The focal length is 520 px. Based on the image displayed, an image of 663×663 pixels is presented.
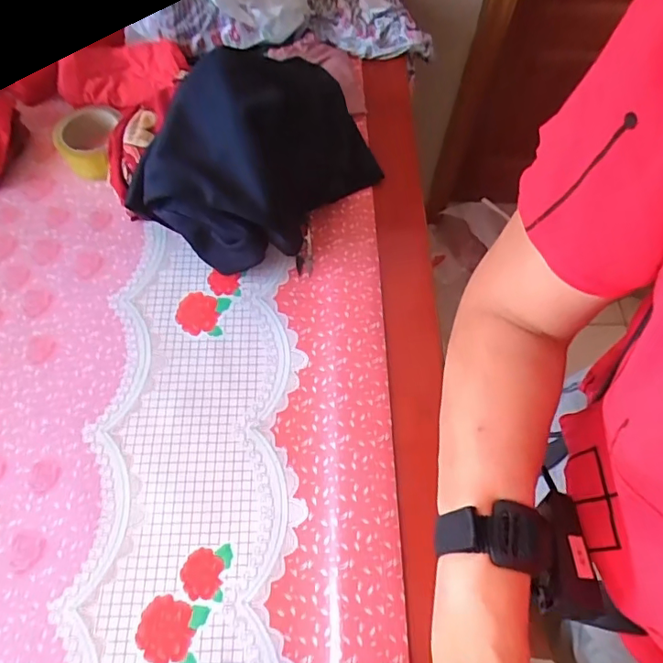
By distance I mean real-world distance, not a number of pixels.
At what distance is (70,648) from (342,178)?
1.991 feet

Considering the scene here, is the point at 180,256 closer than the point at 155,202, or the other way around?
the point at 155,202

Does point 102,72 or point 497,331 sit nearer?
point 497,331

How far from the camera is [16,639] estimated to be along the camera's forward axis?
0.485 meters

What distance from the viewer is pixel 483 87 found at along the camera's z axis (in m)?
1.143

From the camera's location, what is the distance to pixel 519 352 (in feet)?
1.079

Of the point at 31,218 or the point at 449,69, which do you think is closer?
the point at 31,218

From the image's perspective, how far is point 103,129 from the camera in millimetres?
712

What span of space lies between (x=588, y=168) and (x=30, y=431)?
586 millimetres

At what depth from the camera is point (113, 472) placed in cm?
55.5

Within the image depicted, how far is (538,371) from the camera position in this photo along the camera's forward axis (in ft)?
1.061

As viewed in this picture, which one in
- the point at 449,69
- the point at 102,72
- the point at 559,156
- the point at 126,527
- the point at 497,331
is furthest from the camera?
the point at 449,69

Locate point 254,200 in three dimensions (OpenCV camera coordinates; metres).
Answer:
(-0.082, -0.139, 0.552)

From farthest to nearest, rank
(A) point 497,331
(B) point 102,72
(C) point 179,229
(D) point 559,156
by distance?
(B) point 102,72 → (C) point 179,229 → (A) point 497,331 → (D) point 559,156

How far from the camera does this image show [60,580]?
0.510 m

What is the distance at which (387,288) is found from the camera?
2.200 feet

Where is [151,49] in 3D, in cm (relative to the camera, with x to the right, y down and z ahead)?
(-25.5, -39.9, 73.8)

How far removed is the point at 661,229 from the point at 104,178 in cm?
68.0

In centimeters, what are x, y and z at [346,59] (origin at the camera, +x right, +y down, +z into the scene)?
(2.4, -42.5, 81.7)

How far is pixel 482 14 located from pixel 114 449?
1083 millimetres

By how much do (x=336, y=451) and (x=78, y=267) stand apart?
400 mm

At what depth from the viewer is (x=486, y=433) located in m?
0.315

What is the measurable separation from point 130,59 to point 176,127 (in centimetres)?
32.6
